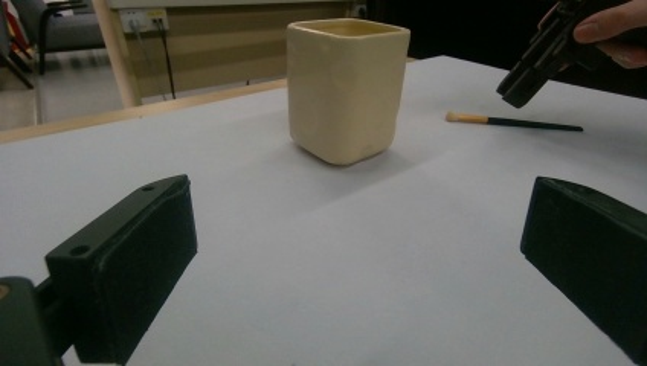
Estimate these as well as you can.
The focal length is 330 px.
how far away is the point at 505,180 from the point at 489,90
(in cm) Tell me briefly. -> The distance of the point at 489,90 from the point at 505,180 is about 26.9 cm.
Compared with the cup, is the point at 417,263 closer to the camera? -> Yep.
